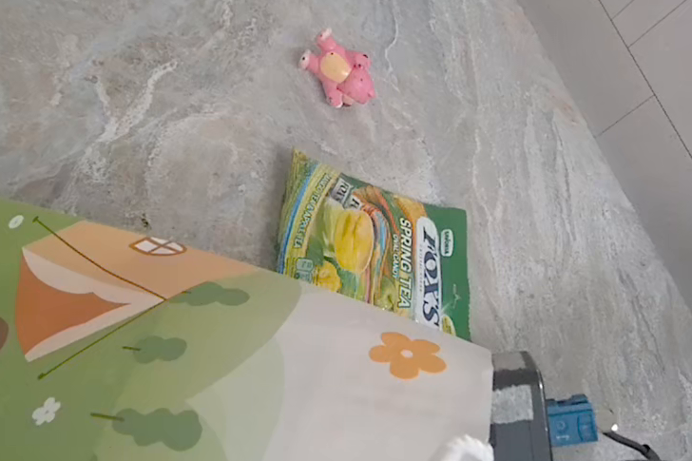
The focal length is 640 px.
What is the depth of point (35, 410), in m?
0.207
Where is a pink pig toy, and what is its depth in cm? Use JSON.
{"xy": [339, 69], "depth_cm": 53.6}
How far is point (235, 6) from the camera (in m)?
0.533
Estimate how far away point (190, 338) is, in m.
0.218
